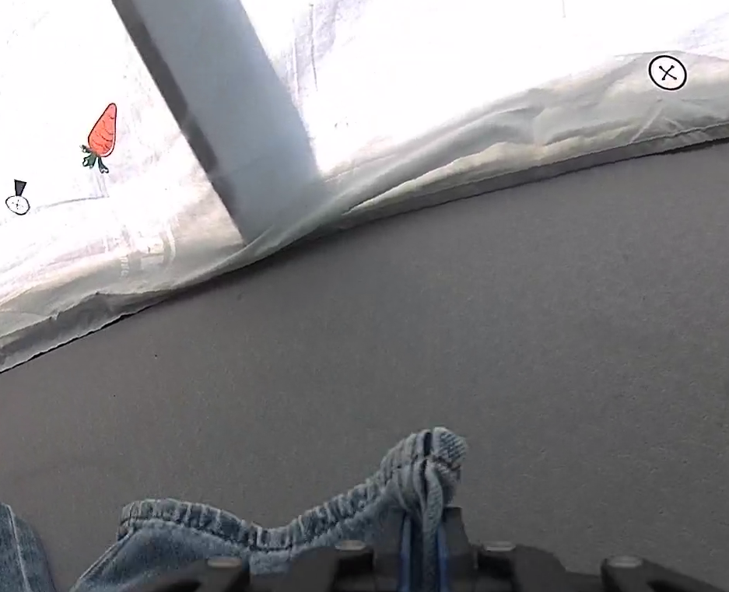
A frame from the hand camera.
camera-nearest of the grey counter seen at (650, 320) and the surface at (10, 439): The grey counter seen at (650, 320).
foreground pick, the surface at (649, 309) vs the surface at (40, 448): The surface at (649, 309).
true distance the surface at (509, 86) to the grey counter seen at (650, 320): 21.5 centimetres.
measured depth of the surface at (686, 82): 36.3 centimetres.
